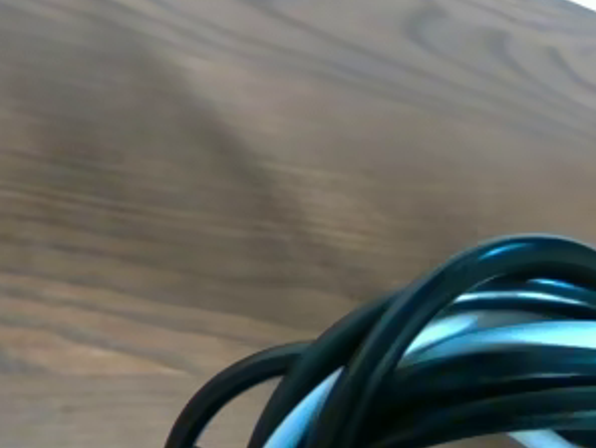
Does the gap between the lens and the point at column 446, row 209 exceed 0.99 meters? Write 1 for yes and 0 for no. 0
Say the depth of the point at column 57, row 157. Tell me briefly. 0.330 meters or so.
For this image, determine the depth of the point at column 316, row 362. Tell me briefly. Looks like 0.082 meters.
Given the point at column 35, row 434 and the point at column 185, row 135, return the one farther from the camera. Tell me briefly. The point at column 185, row 135, I'd say.
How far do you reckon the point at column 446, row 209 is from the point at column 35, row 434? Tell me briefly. 0.307 meters
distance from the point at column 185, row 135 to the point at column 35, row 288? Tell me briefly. Somewhere around 0.124 meters.
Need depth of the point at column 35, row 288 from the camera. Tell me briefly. 0.304 meters from the camera.
